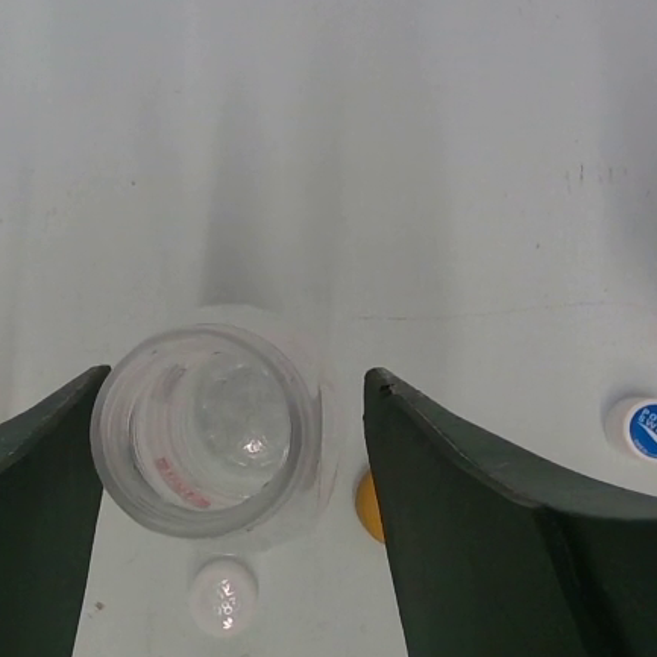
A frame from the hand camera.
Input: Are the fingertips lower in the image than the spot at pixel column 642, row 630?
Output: No.
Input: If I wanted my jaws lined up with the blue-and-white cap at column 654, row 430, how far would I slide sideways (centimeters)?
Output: 19 centimeters right, approximately.
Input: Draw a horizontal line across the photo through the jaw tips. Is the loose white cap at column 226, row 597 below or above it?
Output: In the photo, the loose white cap at column 226, row 597 is below the jaw tips.
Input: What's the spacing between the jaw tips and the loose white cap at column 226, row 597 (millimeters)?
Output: Something like 179 millimeters.
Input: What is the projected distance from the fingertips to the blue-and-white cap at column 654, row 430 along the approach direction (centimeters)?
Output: Around 5 centimeters forward.
